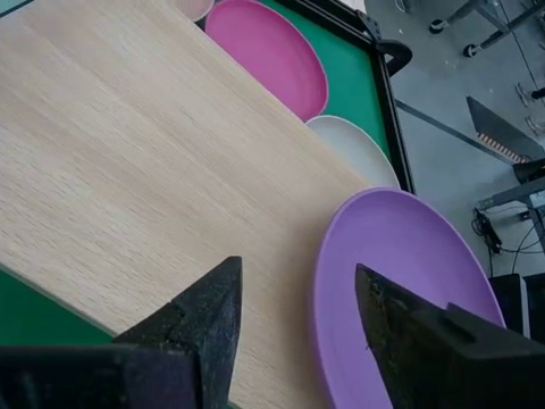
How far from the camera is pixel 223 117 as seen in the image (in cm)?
23.9

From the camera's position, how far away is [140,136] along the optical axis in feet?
0.651

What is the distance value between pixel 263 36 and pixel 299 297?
1.321 feet

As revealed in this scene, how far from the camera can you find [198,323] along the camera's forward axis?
0.066 meters

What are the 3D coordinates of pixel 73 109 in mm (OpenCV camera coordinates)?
(-101, -48, 182)

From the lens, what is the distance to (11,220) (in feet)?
0.490

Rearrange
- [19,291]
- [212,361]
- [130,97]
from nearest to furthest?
[212,361], [130,97], [19,291]

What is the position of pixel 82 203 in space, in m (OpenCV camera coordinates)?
(-0.089, 0.000, 0.168)

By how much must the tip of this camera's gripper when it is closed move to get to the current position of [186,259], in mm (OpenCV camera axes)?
(-50, 9, 79)

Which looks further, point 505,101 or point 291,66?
point 505,101

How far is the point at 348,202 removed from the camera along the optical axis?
23.3 cm

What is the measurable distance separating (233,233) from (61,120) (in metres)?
0.105

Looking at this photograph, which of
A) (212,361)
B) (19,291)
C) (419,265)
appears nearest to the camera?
(212,361)

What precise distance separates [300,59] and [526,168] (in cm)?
352.2

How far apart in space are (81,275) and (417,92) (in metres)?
2.858

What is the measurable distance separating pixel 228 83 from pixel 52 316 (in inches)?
8.33

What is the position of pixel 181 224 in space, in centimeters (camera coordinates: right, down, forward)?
(-4.9, 1.1, 19.4)

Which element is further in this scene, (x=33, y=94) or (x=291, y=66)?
(x=291, y=66)

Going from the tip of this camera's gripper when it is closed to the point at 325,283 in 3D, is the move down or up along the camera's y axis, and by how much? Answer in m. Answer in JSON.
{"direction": "down", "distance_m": 0.028}

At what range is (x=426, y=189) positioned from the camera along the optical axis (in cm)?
226.6

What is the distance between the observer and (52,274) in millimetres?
151

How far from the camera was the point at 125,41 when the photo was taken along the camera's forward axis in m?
0.216

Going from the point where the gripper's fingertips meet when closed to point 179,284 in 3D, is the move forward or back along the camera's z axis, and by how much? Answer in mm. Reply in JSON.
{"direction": "forward", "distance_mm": 73}

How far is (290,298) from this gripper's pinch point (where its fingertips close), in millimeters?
114

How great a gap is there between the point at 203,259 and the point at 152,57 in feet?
0.423

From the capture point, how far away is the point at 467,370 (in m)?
0.058

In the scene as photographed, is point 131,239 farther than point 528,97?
No
